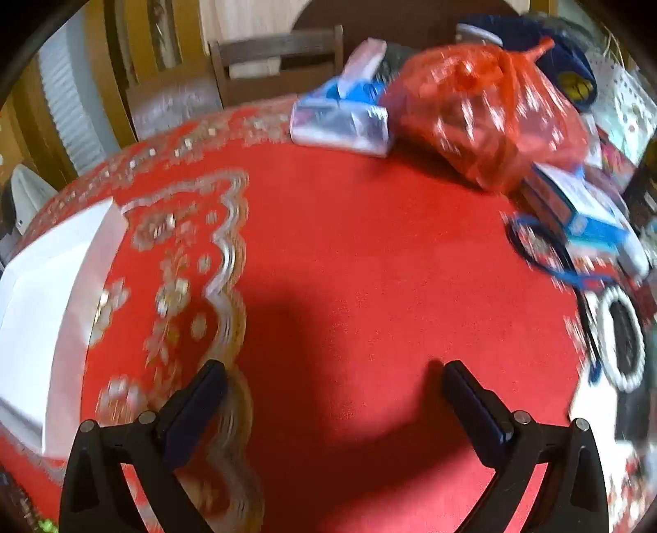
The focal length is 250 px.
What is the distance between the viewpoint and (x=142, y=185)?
216 millimetres

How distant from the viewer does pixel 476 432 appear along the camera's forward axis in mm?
71

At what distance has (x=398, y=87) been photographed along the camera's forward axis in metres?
0.17

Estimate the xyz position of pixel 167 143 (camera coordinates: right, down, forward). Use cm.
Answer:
(-25.3, -22.9, 28.1)

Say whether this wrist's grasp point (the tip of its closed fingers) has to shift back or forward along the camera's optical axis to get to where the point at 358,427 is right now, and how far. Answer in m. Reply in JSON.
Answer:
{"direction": "back", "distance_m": 0.029}

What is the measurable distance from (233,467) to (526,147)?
0.951 ft

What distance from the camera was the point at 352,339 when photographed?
0.404 ft

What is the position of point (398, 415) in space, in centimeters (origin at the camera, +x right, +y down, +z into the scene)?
(3.0, 5.7, 10.3)

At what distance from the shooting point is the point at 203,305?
0.437 ft

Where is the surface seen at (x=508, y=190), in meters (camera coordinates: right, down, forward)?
(0.171, -0.097, 0.187)

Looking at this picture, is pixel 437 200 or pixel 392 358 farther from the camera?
pixel 437 200

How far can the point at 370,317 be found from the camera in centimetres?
12.9

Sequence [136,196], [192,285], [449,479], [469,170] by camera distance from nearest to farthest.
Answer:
1. [449,479]
2. [192,285]
3. [469,170]
4. [136,196]

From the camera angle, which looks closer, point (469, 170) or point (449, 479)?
point (449, 479)

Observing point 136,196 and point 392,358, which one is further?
point 136,196

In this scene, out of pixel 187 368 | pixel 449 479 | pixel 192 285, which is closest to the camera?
pixel 449 479

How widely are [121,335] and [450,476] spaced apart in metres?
0.20

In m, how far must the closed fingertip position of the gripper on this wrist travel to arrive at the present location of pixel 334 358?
0.01

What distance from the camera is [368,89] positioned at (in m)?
0.19

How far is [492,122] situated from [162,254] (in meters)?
0.27

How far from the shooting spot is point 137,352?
11.6 centimetres

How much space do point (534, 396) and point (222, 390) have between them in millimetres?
168

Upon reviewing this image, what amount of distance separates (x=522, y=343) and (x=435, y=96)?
0.631ft

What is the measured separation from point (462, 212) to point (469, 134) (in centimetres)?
6.6

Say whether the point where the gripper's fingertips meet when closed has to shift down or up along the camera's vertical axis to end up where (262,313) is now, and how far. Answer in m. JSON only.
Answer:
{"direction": "up", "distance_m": 0.025}

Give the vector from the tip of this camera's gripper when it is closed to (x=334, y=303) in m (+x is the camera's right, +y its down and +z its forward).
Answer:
(0.001, -0.030, 0.005)

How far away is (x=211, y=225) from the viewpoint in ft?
0.55
